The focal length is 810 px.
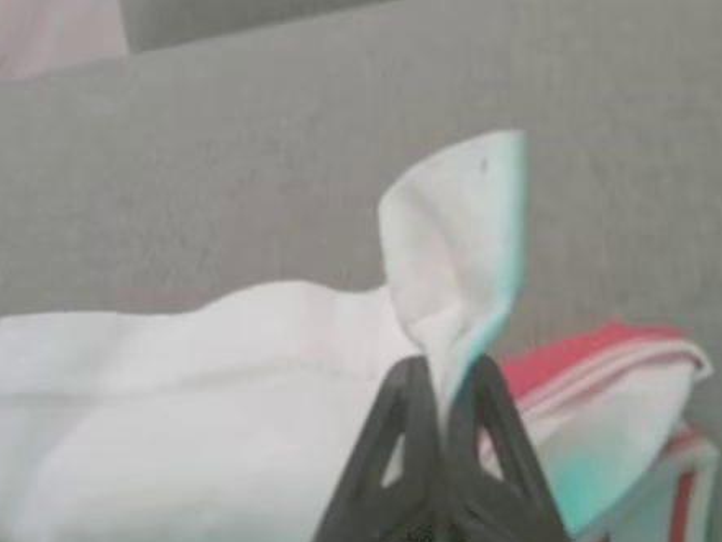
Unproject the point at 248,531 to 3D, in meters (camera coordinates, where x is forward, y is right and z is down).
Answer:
(0.121, -0.017, 0.039)

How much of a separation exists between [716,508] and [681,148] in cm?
11.2

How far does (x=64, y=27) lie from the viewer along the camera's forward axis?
124.1 cm

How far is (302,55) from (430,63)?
0.060 metres

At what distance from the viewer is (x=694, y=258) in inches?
8.45

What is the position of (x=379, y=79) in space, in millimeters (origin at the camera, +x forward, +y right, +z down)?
(307, 8, -71)

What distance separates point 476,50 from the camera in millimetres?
301

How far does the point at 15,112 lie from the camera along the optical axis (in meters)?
0.386

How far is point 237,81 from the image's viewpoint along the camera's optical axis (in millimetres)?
339

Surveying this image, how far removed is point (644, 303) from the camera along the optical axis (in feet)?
0.694

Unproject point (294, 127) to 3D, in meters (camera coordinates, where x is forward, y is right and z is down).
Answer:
(0.306, -0.024, -0.053)

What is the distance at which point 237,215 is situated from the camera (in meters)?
0.284

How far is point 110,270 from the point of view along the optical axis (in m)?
0.287

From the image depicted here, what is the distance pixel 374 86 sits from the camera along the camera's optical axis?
0.305 meters
